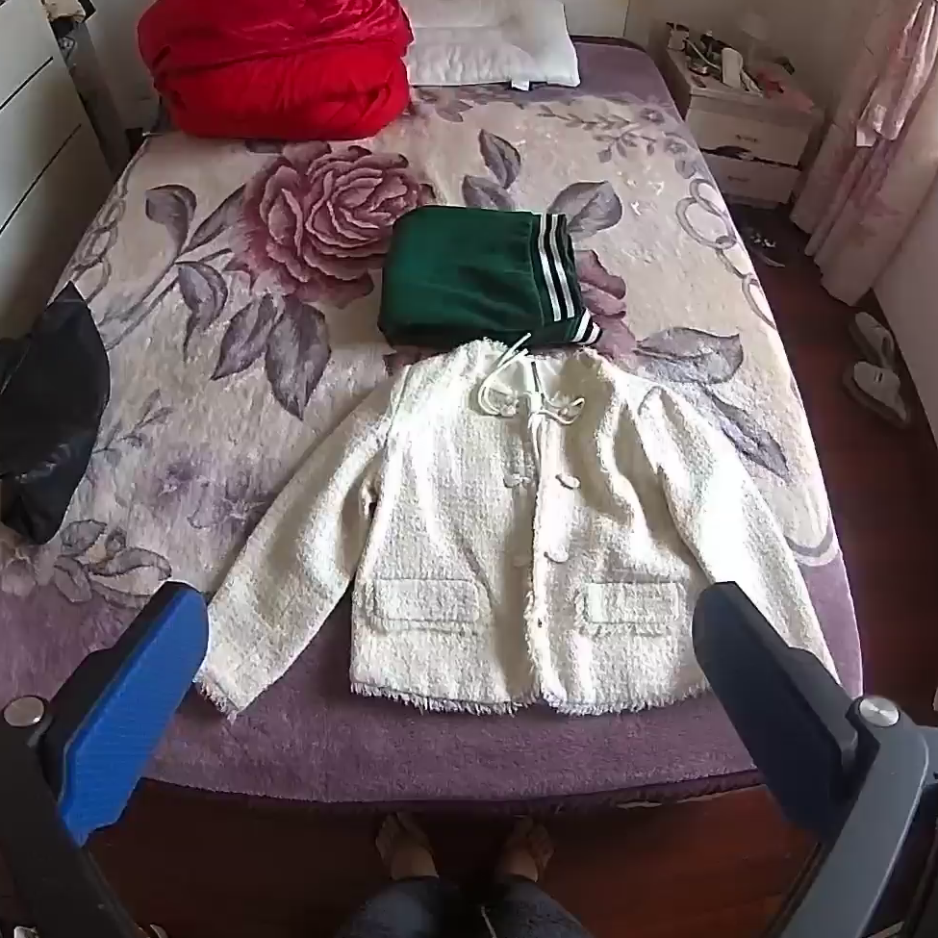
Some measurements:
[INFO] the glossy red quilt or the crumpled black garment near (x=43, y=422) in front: the crumpled black garment
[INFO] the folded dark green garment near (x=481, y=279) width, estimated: 31 centimeters
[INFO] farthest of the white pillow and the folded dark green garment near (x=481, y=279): the white pillow
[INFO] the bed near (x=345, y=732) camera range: 64 centimeters
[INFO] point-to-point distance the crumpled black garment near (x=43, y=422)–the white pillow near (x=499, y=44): 142 centimeters
